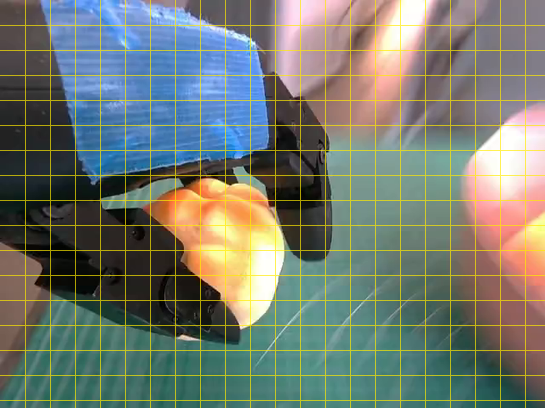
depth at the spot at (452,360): 21.1 cm
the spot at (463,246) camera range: 26.8 cm
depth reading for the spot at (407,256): 26.3 cm
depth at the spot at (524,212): 22.6 cm
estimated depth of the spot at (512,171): 21.7 cm
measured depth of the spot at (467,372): 20.6 cm
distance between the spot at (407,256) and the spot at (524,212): 8.3 cm
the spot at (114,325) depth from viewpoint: 22.8 cm
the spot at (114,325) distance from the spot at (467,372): 23.2 cm
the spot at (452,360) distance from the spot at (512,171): 12.9 cm
